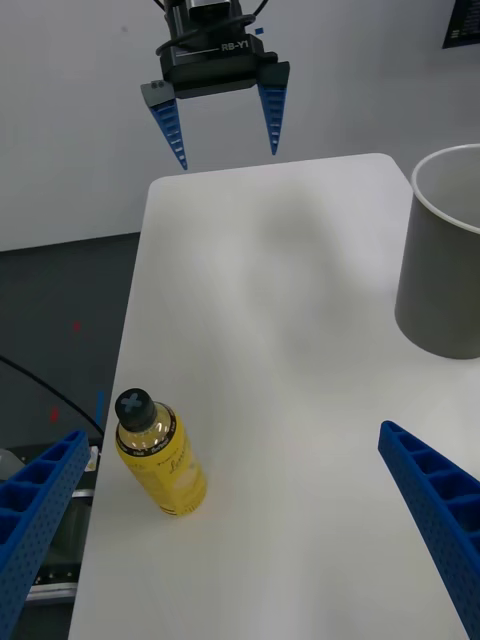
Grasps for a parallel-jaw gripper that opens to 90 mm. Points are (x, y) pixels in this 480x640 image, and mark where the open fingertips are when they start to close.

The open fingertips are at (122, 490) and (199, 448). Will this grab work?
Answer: No

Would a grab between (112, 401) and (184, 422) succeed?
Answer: Yes

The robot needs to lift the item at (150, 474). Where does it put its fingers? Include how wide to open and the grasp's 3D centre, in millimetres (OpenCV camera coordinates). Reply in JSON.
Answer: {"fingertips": [[98, 429], [186, 421]], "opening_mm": 77, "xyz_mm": [-81, 89, 341]}

